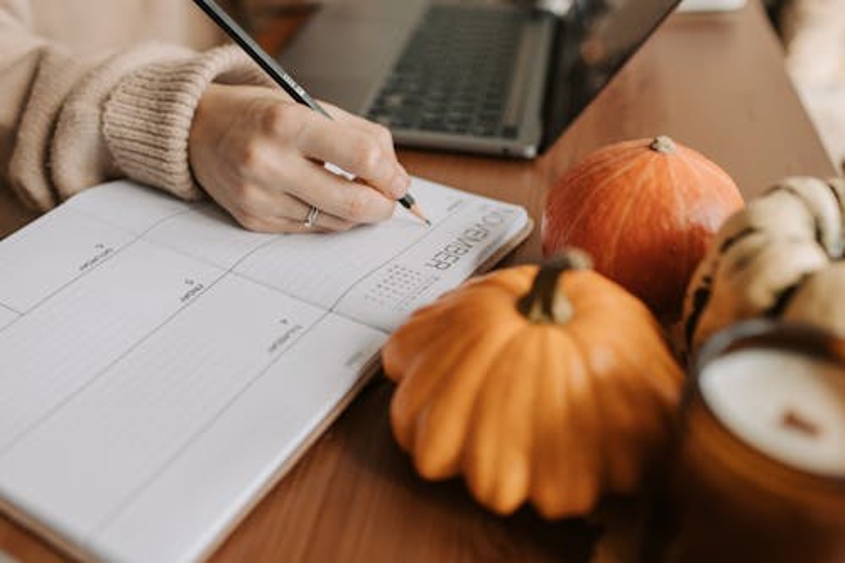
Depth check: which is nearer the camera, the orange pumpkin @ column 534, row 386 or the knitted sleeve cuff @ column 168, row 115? The closer one is the orange pumpkin.
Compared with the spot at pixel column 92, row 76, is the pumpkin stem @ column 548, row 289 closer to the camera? yes
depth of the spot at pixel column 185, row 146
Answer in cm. The depth is 60.8 cm.
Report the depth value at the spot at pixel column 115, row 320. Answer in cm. Roughly 52.9 cm from the viewpoint.
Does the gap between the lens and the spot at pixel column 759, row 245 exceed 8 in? yes
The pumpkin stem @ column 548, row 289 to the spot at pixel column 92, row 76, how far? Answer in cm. Looks like 33.1 cm.
